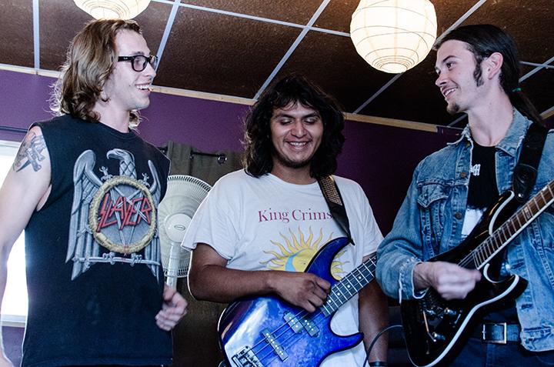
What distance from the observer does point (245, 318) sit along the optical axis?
6.93ft

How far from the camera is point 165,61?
13.1 feet

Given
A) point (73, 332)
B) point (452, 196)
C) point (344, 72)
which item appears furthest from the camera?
point (344, 72)

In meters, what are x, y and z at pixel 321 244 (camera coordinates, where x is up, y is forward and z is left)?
(-0.23, 2.27, -0.17)

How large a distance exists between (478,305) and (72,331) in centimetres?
104

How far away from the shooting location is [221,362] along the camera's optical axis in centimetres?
215

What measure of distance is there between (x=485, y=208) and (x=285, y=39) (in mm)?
2173

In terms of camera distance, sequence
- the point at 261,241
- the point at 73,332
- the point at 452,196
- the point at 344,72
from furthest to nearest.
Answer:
1. the point at 344,72
2. the point at 261,241
3. the point at 452,196
4. the point at 73,332

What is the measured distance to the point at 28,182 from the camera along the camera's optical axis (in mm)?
1482

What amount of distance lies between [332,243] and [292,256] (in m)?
0.16

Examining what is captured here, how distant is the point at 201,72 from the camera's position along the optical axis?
4137 millimetres

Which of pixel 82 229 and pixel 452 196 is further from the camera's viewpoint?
pixel 452 196

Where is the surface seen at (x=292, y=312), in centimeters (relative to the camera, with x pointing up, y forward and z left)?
(-46, 213, -5)

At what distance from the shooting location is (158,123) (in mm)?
4395

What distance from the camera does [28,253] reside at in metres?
1.50

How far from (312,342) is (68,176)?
40.6 inches

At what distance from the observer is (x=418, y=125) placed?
504 centimetres

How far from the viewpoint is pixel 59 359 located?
54.9 inches

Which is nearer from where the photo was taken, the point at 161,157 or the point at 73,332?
the point at 73,332

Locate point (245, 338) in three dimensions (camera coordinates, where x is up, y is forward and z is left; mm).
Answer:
(-535, 2082, 111)

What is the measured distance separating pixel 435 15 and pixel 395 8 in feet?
1.57

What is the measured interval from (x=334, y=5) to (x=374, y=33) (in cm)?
46

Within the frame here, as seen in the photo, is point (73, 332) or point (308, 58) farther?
point (308, 58)
